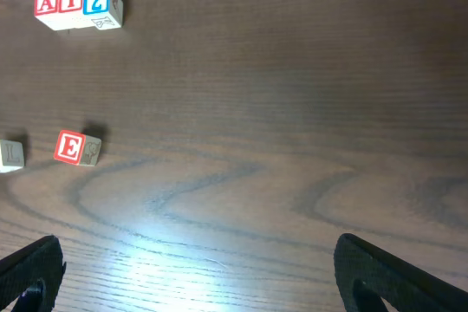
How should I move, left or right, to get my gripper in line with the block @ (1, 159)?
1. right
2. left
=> 2
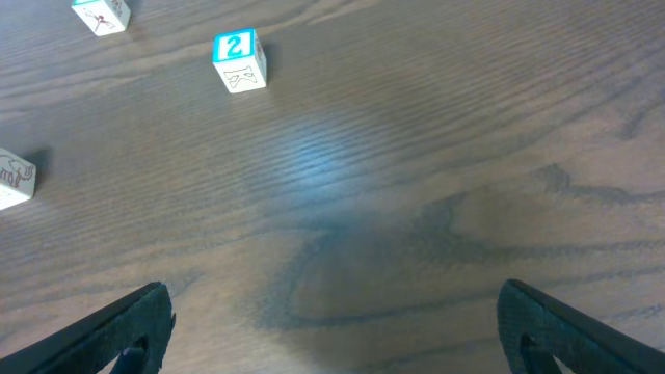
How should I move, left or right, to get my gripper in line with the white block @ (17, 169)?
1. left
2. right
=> 1
